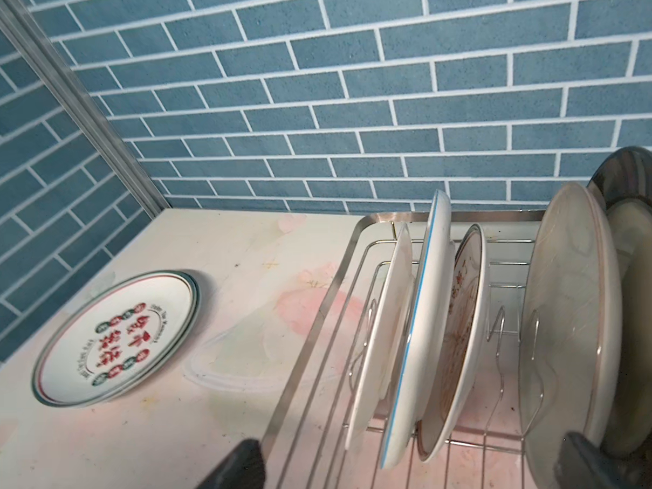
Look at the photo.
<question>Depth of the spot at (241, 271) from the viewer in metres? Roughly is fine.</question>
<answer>0.61</answer>
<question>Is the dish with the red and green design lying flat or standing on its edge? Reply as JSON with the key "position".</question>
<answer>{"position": "lying flat"}</answer>
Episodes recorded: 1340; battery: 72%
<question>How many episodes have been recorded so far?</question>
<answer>1340 episodes</answer>
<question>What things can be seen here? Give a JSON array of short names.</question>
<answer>["plates", "wire dish rack", "countertop", "blue brick-patterned wall", "gripper fingers"]</answer>
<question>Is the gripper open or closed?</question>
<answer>It's open</answer>
